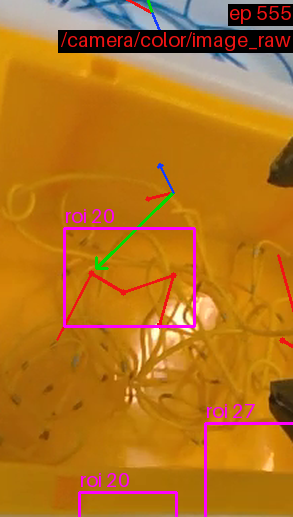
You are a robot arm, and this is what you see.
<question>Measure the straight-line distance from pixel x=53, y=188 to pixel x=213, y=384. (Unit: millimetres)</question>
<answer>94 mm</answer>
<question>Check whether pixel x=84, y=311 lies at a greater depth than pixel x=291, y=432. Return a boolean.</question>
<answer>True</answer>
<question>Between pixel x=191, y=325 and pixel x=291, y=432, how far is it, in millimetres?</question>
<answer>107 mm</answer>
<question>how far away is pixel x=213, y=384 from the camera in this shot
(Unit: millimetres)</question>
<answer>219 mm</answer>
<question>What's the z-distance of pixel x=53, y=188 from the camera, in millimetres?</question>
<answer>219 mm</answer>
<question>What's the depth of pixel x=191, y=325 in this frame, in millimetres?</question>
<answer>225 mm</answer>
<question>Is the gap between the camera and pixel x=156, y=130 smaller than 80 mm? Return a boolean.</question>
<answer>False</answer>
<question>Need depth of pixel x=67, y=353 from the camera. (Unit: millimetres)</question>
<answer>204 mm</answer>
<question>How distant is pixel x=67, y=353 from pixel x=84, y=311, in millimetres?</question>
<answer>17 mm</answer>
